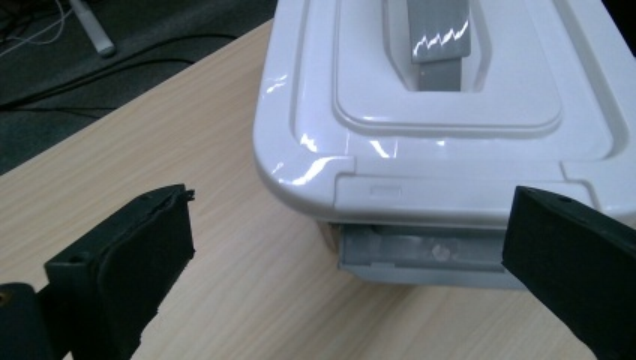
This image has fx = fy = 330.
- How much farther than the point at (x=290, y=156) is the point at (x=512, y=299) from the camera? A rough figure will do.
- 8 cm
- How much farther than the point at (x=275, y=75) is the point at (x=191, y=311) from the camera? A rough figure will do.
- 7 cm
- How much farther than the point at (x=302, y=191) is the point at (x=552, y=23) from the camera? A rough figure will do.
- 5 cm
- What distance separates the point at (x=471, y=335) from the camera? A rough figure will do.
- 21 cm
